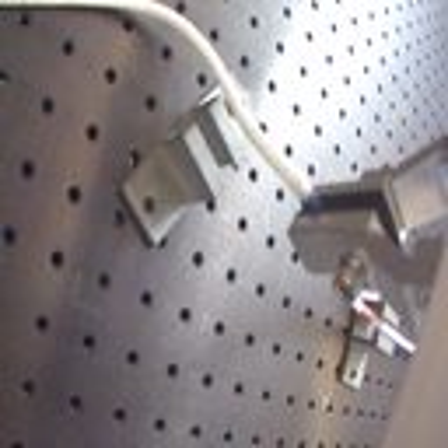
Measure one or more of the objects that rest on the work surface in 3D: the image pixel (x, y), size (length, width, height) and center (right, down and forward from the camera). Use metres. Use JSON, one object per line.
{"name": "metal bracket", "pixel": [187, 169], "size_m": [0.070, 0.029, 0.028], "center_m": [-0.015, -0.024, 0.182]}

